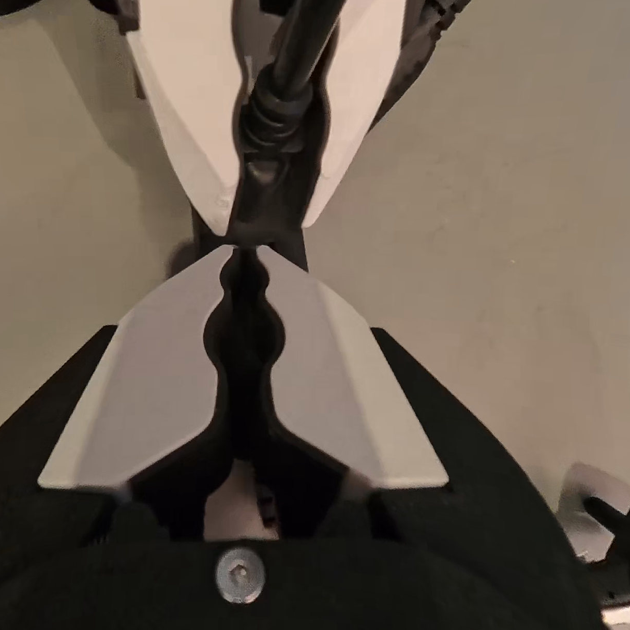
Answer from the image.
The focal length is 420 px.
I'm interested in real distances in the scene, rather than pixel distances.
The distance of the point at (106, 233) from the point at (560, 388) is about 20 centimeters.
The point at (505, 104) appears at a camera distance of 22 centimeters.
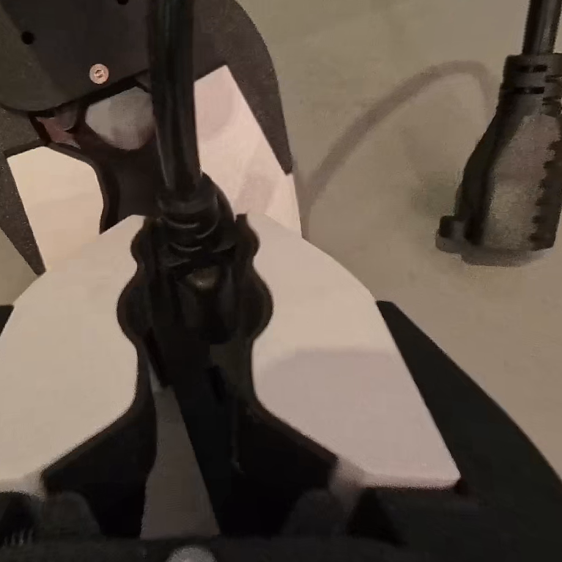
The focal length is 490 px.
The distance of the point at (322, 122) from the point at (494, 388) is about 13 centimeters.
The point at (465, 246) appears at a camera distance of 20 centimeters.
